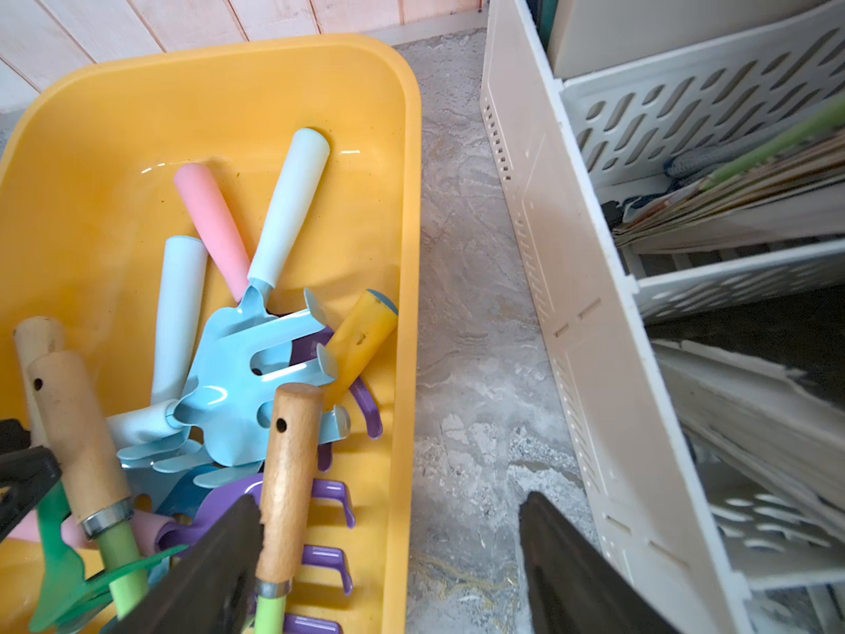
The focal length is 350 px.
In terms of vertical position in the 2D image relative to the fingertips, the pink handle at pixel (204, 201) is further up.
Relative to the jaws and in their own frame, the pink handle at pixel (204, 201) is 12.5 centimetres left, 4.5 centimetres up and 17.3 centimetres forward.
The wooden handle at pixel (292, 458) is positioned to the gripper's left.
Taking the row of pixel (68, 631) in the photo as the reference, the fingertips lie above it.
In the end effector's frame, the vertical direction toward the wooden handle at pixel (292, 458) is down.
